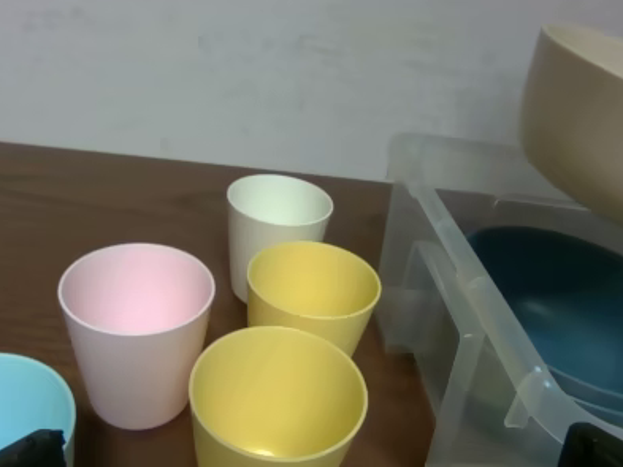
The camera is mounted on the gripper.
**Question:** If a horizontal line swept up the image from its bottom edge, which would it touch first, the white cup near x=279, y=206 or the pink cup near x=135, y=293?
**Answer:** the pink cup

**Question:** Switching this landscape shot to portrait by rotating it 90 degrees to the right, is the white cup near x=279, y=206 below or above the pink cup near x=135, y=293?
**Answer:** below

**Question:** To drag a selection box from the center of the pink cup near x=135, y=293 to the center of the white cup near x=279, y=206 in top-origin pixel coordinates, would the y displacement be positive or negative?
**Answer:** negative

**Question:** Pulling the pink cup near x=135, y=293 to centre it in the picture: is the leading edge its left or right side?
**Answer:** right

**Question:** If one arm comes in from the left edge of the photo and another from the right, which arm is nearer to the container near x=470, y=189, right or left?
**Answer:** right

